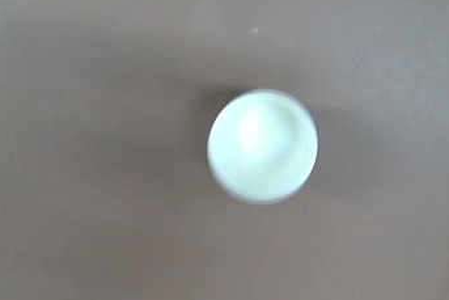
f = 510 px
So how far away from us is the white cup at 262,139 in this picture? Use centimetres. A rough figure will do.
38 cm.
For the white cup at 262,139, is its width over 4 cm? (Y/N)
Y.
